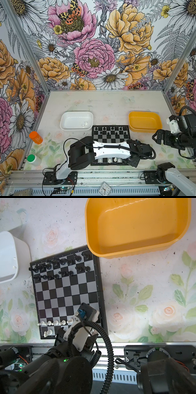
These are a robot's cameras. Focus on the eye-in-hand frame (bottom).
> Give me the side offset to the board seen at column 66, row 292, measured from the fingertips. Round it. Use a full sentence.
The horizontal offset in the image from the tool tip to the board seen at column 66, row 292 is 15 cm left.
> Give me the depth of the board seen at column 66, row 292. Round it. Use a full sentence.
The distance from the camera to the board seen at column 66, row 292 is 39 cm.
